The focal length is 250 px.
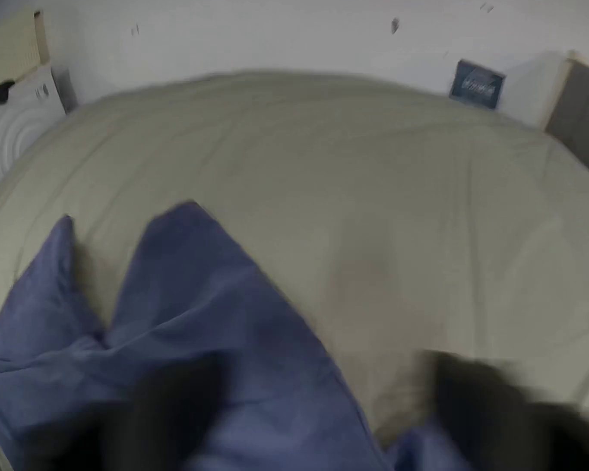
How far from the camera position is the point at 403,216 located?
204 millimetres

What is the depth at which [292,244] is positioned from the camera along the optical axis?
0.192 metres

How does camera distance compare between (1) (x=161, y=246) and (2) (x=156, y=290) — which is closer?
(2) (x=156, y=290)

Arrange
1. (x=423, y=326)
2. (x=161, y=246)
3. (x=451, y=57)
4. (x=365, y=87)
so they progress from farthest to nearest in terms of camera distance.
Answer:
(x=451, y=57), (x=365, y=87), (x=161, y=246), (x=423, y=326)

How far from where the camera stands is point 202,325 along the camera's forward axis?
0.492 feet

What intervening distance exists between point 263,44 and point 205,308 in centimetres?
84.7

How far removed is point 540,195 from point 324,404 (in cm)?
36.6

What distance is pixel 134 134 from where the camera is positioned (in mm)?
352

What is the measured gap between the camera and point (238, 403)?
11.4 centimetres

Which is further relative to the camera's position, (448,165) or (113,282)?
(448,165)

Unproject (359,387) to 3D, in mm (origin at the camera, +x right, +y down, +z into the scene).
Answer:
(37, 92, 126)

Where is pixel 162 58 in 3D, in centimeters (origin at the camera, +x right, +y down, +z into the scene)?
(-56.1, -71.4, 74.2)

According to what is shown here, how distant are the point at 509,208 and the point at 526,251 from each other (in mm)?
60

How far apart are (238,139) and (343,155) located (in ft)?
0.449

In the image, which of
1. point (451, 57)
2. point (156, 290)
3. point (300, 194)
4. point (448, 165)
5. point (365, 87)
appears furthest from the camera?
point (451, 57)

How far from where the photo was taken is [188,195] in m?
0.236

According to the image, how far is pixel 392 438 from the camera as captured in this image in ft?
0.336

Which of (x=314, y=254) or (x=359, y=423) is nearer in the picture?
(x=359, y=423)

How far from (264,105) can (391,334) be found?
14.81 inches

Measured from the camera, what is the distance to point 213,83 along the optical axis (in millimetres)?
483

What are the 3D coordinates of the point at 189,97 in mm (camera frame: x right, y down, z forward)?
(-224, -282, 431)

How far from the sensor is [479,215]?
20.0 centimetres

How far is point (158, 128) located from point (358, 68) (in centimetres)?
62.6
